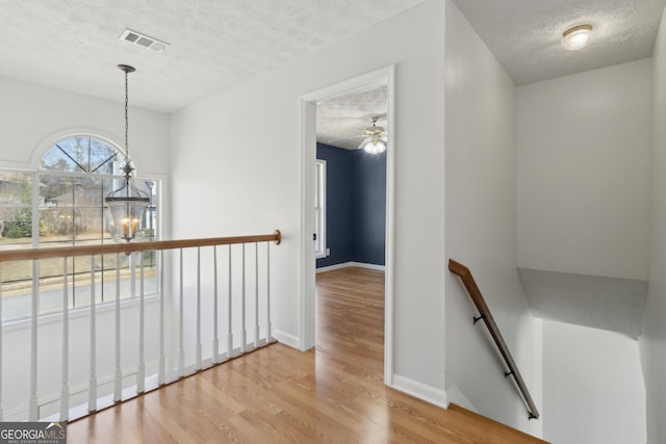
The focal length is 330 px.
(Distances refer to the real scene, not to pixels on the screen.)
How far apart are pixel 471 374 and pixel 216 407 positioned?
1.77m

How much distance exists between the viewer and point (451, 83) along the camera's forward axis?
2039 millimetres

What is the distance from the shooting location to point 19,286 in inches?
133

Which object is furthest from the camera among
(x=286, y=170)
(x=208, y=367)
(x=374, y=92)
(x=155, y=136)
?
(x=155, y=136)

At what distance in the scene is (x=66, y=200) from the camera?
3.65 metres

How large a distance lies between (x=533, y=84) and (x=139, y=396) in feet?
14.6

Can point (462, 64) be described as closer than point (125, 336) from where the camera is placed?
Yes

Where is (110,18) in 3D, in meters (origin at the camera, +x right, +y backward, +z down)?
(-1.52, -2.24, -1.40)

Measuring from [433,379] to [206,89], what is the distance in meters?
3.44

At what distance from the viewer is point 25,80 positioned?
328 centimetres

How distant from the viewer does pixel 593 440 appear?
168 inches

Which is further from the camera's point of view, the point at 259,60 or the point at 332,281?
the point at 332,281

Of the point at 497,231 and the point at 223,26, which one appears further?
the point at 497,231

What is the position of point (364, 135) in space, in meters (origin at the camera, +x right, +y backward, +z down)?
(0.53, -5.49, -1.45)

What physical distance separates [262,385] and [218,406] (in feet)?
1.04

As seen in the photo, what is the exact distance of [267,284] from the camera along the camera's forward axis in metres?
2.93

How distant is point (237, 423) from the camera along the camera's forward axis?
5.97ft

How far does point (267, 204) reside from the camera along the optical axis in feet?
10.1

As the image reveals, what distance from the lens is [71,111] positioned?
362 cm

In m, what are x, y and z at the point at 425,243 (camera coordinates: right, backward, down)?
(0.58, -2.06, 0.14)

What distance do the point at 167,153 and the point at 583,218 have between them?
492 cm

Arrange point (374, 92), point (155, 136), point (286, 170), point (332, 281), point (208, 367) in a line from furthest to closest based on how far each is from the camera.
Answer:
point (332, 281) > point (155, 136) > point (374, 92) > point (286, 170) > point (208, 367)

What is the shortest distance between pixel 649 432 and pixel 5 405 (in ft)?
18.8
